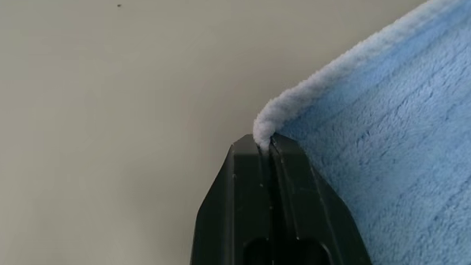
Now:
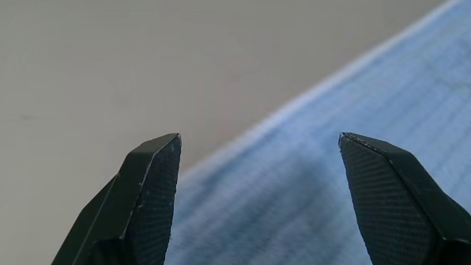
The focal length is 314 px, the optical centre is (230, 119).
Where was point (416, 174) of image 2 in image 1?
on the gripper
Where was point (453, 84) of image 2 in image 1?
out of view
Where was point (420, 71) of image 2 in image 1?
out of view
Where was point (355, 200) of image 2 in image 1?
on the gripper
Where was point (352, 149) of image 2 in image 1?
on the gripper
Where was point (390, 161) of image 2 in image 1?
on the gripper
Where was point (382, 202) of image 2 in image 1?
on the gripper
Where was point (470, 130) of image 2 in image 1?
out of view
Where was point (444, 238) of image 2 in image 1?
on the gripper
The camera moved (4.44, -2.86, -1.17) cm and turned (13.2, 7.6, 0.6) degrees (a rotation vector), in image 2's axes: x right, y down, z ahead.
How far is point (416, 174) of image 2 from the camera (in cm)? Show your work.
Match in image 1: it moves with the camera, so can't triangulate
Depth ~ 7.1 cm
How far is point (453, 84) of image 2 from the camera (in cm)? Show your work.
Match in image 1: out of view, so can't triangulate
Depth ~ 21.8 cm
